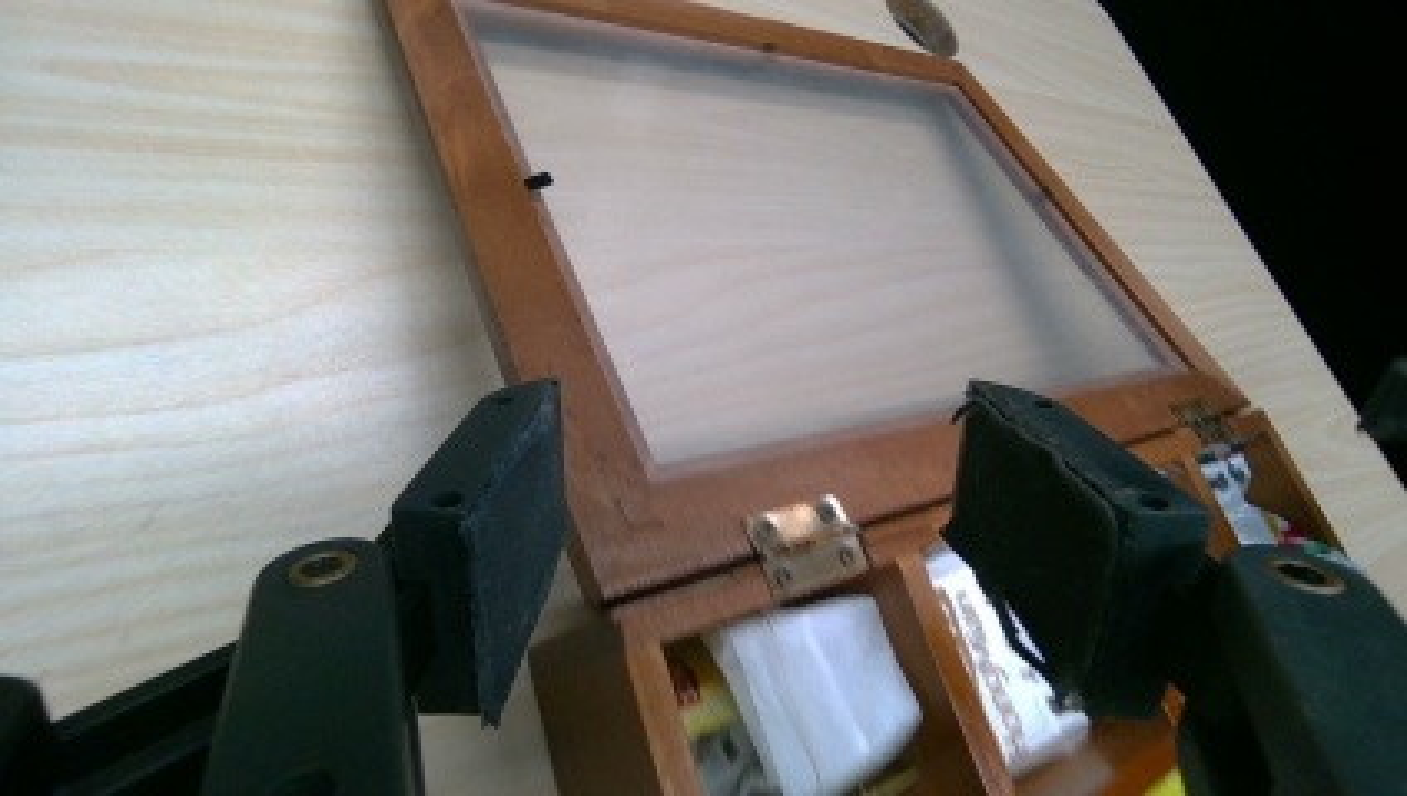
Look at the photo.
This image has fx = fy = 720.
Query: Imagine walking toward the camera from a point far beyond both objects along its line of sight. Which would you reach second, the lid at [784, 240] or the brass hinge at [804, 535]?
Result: The brass hinge.
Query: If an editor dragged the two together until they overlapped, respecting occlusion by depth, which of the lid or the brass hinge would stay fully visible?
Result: The brass hinge.
